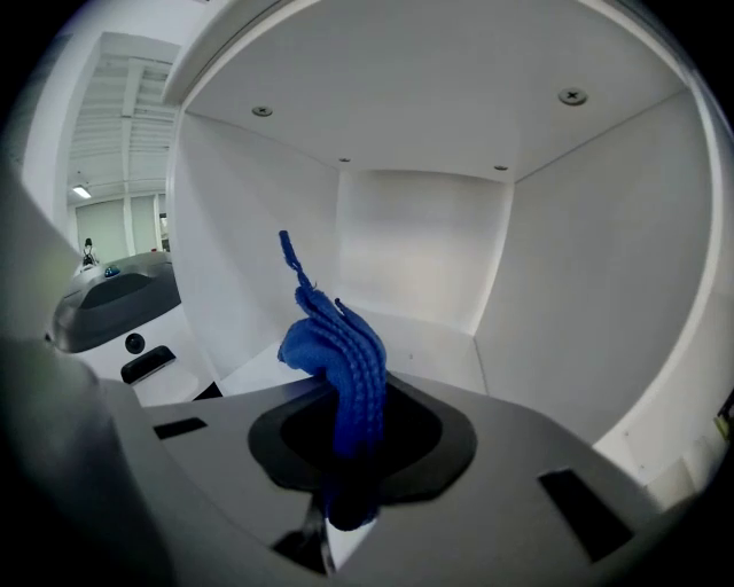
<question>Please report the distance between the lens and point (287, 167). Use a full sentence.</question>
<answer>In this image, the depth of point (287, 167) is roughly 16.0 centimeters.</answer>
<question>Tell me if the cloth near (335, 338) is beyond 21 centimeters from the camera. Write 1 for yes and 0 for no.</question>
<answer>0</answer>
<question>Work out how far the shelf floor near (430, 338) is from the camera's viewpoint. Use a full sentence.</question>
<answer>From where the picture was taken, the shelf floor near (430, 338) is about 24.9 centimeters away.</answer>
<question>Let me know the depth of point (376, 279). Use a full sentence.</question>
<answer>The photo places point (376, 279) at a depth of 30.2 centimeters.</answer>
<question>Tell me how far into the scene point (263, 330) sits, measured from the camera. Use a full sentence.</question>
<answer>From the lens, point (263, 330) is about 18.7 centimeters away.</answer>
